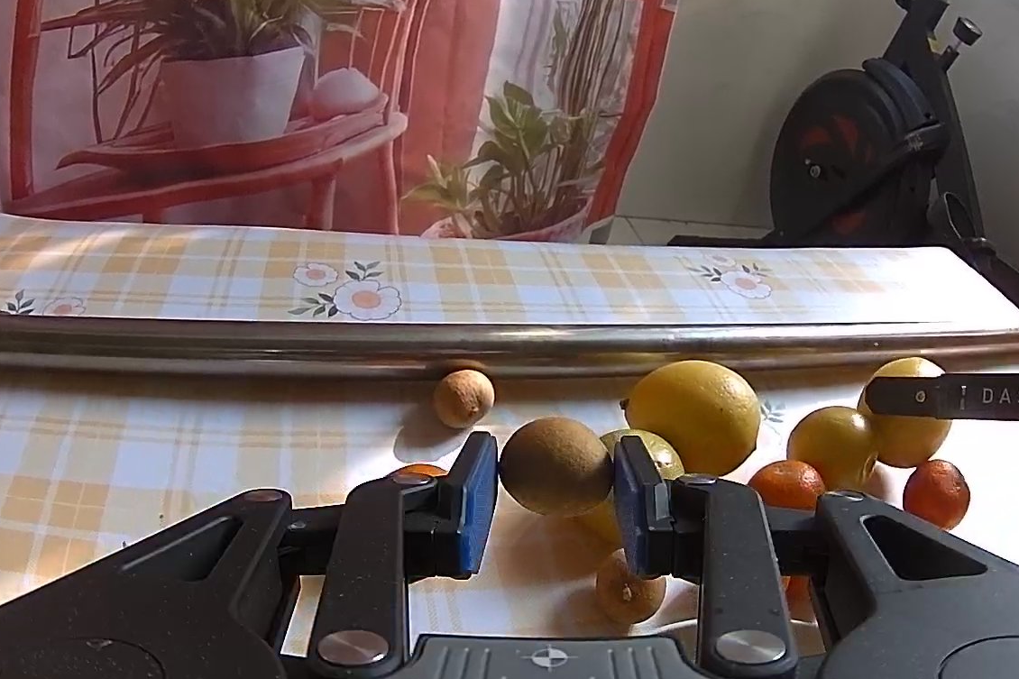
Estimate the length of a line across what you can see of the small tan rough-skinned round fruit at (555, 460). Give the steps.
Physical size: about 2.2 cm
Edges: (555, 417), (555, 514)
Apparent size = 514 - 417 = 97 px
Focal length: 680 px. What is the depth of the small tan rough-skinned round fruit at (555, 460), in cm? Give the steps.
Depth = focal length * physical size / apparent size = 680 * 2.2 / 97 = 15.4 cm
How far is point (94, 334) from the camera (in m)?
0.265
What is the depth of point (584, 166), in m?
0.986
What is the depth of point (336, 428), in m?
0.289
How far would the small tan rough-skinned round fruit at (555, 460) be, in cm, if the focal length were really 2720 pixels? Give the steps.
Depth = focal length * physical size / apparent size = 2720 * 2.2 / 97 = 61.7 cm
